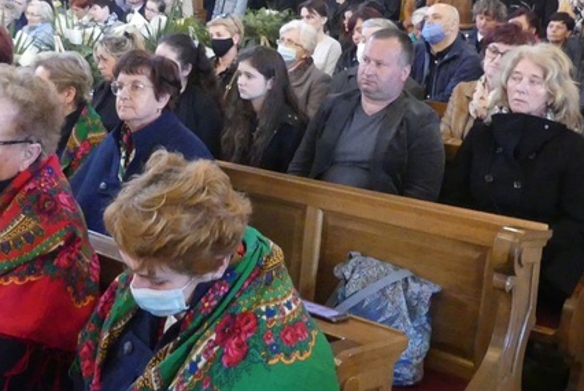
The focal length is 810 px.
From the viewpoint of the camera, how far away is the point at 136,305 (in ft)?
5.15

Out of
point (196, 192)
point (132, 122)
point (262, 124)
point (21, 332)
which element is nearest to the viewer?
point (196, 192)

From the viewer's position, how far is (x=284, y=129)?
332 cm

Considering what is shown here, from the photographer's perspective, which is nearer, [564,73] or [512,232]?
[512,232]

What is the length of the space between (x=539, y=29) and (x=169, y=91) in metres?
2.97

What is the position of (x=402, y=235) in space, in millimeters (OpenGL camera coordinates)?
(296, -106, -2226)

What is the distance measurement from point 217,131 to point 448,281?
5.18ft

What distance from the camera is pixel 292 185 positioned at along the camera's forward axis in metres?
2.39

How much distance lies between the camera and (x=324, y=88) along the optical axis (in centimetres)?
410

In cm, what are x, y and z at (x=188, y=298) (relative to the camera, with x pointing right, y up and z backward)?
(-19, -19, -148)

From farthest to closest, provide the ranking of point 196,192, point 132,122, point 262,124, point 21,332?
point 262,124
point 132,122
point 21,332
point 196,192

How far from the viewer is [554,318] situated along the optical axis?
2.73 metres

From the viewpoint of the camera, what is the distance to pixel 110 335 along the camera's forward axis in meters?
1.59

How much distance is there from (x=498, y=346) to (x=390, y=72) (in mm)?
1092

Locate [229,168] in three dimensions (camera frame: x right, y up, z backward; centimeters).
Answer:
(-20, 9, -257)

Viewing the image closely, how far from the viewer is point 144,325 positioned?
1.58 meters

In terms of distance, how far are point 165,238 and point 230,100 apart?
7.01 ft

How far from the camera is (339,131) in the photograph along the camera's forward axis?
2.94 metres

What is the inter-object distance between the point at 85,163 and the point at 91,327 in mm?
1308

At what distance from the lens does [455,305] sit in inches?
86.5

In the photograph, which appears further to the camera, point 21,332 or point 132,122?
point 132,122

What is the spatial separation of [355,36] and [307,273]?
2947 millimetres

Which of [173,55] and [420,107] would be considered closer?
[420,107]
